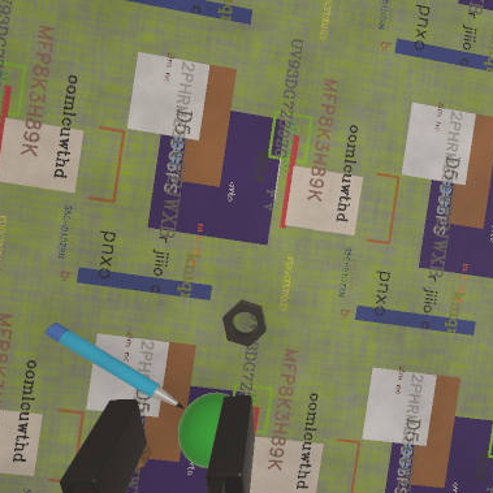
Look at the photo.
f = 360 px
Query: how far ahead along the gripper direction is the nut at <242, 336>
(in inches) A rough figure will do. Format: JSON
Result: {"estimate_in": 6}
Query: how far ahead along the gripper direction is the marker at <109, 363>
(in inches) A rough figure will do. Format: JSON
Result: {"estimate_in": 6}
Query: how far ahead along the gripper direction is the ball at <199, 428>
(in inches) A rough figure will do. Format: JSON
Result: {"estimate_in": 4}
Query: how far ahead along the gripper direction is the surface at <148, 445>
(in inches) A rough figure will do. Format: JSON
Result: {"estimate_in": 5}
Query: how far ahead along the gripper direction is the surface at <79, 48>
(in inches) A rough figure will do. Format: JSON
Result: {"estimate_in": 9}
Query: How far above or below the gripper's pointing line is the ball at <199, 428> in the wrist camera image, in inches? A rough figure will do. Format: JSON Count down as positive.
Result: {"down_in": 4}
